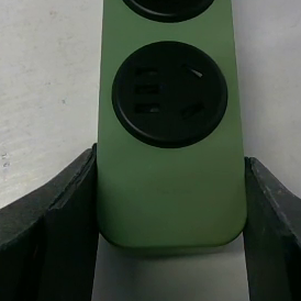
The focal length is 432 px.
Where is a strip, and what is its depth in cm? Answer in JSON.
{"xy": [168, 199], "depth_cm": 12.5}
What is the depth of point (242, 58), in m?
0.18
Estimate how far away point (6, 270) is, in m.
0.06
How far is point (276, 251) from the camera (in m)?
0.08
